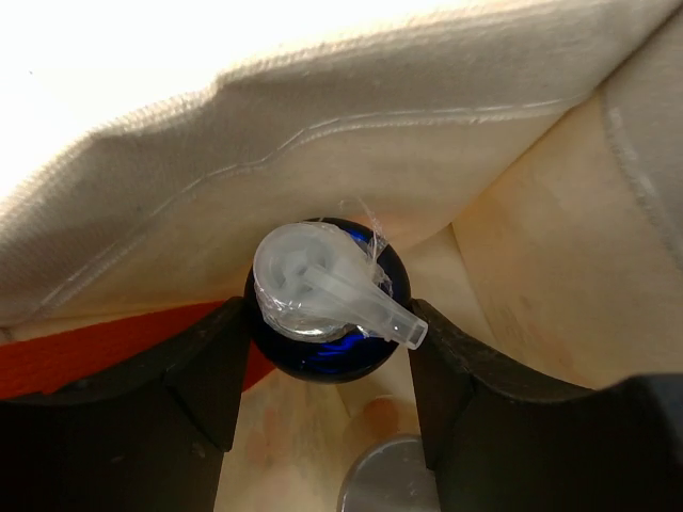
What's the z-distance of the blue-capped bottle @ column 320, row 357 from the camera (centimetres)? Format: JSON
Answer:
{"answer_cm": 13.0}
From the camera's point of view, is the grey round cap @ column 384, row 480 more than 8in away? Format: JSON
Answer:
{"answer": false}
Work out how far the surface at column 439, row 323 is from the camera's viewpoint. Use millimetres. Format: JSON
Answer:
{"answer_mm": 115}
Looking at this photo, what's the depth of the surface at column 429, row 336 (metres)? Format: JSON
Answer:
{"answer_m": 0.111}
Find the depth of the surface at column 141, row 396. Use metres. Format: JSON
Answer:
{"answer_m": 0.071}
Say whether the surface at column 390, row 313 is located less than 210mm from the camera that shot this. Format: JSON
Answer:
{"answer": true}
